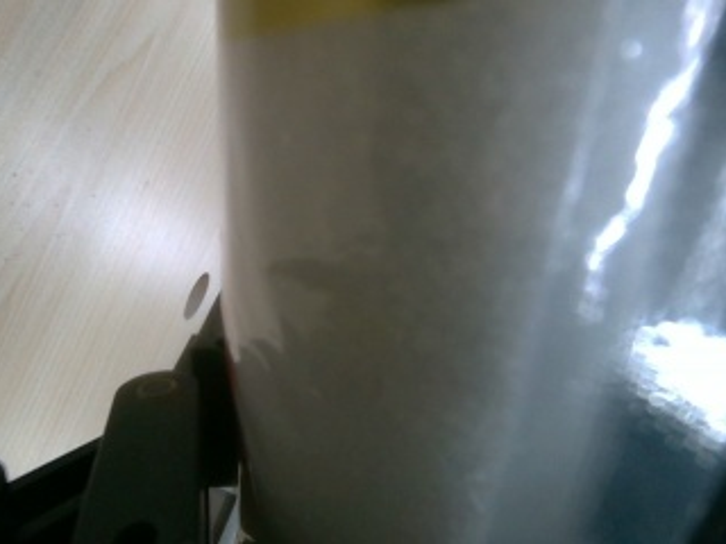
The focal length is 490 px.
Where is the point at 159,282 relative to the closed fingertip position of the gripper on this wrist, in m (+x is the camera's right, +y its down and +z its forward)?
(-0.153, -0.001, 0.248)

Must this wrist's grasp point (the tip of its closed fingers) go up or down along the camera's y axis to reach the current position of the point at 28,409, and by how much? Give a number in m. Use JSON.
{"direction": "down", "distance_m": 0.065}

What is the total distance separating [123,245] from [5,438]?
0.392 ft

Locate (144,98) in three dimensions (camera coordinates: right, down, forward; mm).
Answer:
(-114, -90, 246)

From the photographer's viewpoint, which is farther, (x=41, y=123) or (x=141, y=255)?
(x=141, y=255)

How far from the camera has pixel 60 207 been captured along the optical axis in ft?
0.70

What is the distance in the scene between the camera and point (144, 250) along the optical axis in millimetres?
314

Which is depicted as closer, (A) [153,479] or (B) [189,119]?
(A) [153,479]

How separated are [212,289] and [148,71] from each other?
0.967ft

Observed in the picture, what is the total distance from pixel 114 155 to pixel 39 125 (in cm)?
5.8

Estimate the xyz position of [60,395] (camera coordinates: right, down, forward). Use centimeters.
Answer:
(-17.9, 7.3, 27.5)

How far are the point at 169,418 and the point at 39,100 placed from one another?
170mm

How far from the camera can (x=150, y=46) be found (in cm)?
23.5

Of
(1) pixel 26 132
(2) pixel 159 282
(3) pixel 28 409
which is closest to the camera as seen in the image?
(1) pixel 26 132

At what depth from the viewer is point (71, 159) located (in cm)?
20.7

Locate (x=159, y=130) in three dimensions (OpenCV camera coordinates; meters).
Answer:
(-0.118, -0.082, 0.276)

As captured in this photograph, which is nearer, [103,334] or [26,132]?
[26,132]

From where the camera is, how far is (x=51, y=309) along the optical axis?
0.23m

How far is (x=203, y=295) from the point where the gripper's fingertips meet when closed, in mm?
406

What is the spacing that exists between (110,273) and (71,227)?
0.196ft

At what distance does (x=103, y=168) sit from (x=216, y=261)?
25.9 cm

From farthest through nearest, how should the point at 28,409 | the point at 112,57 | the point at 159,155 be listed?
the point at 159,155 → the point at 28,409 → the point at 112,57

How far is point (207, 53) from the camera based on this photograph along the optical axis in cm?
29.8

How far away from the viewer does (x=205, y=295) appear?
1.610 ft

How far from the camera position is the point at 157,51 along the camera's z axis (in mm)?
242

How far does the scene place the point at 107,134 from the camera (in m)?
0.23

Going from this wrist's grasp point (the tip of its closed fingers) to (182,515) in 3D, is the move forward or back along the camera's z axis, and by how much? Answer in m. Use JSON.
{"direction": "back", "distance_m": 0.063}
